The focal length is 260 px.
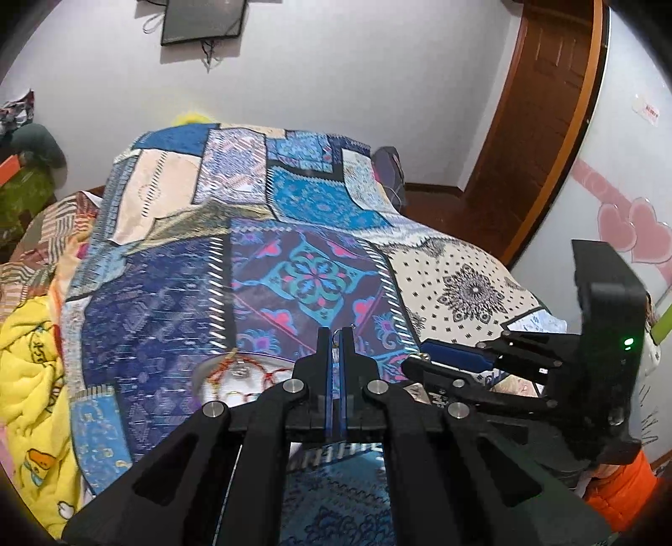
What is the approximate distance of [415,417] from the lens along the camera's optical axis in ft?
0.21

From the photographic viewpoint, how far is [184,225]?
1.179ft

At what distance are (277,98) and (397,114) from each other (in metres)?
0.77

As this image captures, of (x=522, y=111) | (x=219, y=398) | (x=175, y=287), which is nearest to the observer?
(x=219, y=398)

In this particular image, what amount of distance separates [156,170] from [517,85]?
2.25 meters

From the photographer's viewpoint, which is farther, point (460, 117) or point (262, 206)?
point (460, 117)

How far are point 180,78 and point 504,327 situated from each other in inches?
59.94

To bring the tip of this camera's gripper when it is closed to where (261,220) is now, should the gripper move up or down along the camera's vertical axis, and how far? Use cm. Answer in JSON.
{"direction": "up", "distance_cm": 10.8}

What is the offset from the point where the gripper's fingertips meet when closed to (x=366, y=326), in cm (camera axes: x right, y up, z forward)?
(3.2, -2.6, 14.8)

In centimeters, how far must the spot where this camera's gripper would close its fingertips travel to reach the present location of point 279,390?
5.7

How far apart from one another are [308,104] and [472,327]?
140.3cm

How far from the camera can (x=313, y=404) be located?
0.245ft

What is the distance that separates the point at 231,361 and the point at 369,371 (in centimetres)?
13.5

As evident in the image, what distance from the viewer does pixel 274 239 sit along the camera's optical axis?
314 millimetres

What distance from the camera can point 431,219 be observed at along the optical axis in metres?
1.72

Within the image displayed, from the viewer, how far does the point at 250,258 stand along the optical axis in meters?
0.28

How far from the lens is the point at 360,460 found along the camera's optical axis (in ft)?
0.55

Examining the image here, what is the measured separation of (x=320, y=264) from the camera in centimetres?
30.6

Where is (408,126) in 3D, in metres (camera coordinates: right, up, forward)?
(0.480, 0.981, 1.512)

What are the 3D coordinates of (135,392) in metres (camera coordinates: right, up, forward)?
(-0.184, -0.111, 0.161)

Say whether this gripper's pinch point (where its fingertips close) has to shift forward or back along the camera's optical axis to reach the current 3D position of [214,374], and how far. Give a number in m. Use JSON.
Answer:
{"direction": "forward", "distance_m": 0.042}

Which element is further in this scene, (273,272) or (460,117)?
(460,117)

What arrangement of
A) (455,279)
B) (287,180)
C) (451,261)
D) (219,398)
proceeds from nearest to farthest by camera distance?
(219,398) < (455,279) < (451,261) < (287,180)

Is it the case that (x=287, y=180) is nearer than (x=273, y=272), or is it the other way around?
(x=273, y=272)

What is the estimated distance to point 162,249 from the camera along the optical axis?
10.37 inches

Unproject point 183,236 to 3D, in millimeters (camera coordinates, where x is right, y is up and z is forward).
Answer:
(-200, 44, 291)

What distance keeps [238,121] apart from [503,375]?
58.23 inches
